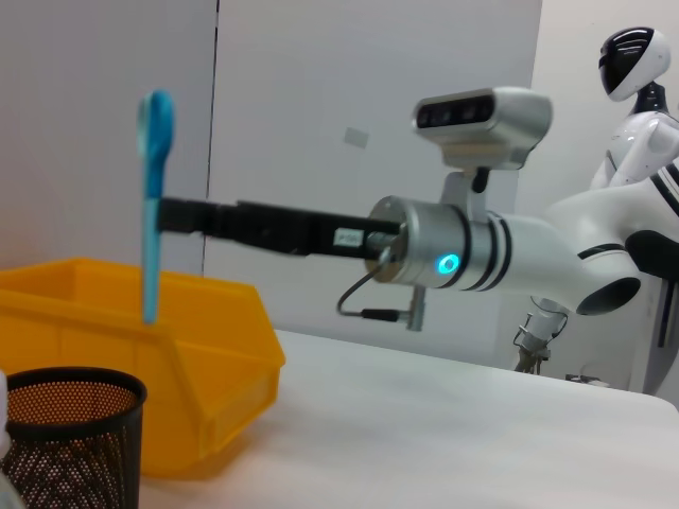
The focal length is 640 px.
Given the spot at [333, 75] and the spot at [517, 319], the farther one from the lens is the spot at [517, 319].
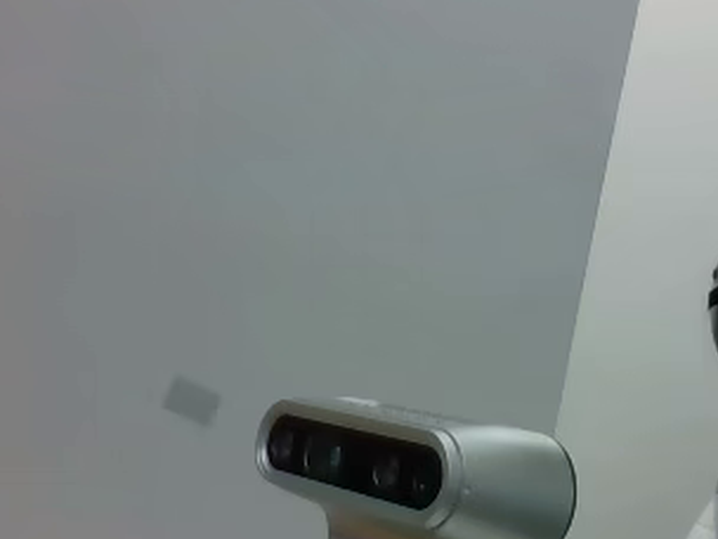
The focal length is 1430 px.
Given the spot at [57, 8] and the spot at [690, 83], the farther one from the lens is the spot at [690, 83].
